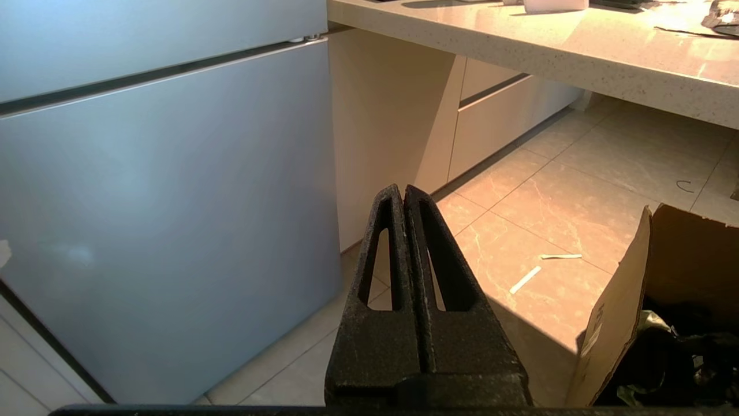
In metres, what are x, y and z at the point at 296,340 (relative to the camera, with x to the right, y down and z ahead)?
(-0.203, 0.373, 1.031)

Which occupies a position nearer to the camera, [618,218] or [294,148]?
[294,148]

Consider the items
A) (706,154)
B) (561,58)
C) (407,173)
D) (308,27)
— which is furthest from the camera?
(706,154)

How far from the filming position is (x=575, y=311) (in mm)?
1093

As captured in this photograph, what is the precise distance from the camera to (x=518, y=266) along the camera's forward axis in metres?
1.23

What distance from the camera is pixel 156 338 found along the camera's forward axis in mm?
726

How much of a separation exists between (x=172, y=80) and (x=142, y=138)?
95 mm

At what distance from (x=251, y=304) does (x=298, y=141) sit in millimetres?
399

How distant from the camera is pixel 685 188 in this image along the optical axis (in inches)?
60.06

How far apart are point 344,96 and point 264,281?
0.47m

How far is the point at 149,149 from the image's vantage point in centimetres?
55.8

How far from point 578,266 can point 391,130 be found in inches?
30.49

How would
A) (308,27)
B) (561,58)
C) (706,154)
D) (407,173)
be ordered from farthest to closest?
(706,154) > (407,173) > (308,27) > (561,58)

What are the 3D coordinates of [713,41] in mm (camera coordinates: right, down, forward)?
(449, -213, 482)

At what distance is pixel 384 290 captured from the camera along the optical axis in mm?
1146

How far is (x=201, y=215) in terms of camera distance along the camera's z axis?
67.0 cm

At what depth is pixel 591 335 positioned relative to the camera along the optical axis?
0.94 metres

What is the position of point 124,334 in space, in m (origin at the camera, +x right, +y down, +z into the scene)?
(-0.445, 0.234, 0.672)

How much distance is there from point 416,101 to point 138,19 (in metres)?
0.74

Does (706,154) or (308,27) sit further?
(706,154)

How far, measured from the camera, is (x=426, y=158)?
4.098ft

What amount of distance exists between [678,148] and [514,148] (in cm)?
77.8
